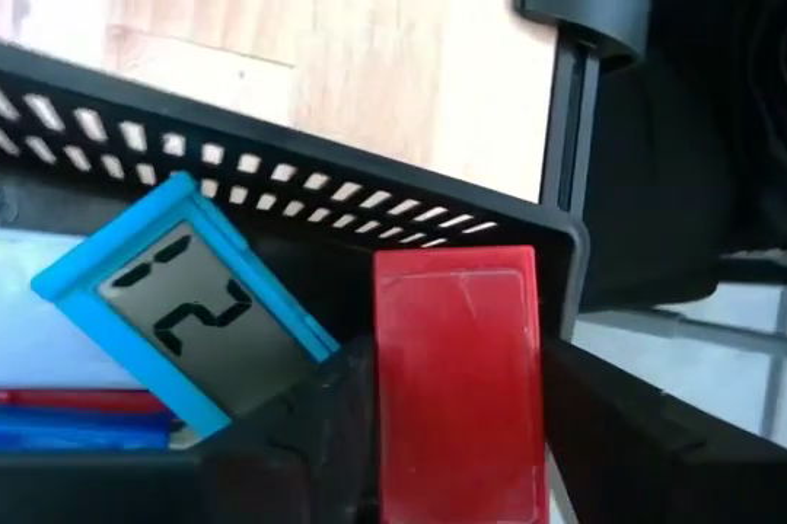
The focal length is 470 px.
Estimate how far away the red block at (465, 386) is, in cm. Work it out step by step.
Physical size ≈ 3.2 cm
Endpoints: (378, 389), (543, 384)
Size in pixels = √((543 − 378)² + (389 − 384)²) = 165 px
Distance = focal length × physical size / size in pixels = 470 × 3.2 / 165 = 9.1 cm
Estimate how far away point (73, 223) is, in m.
0.116
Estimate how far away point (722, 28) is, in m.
0.380
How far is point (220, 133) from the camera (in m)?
0.076
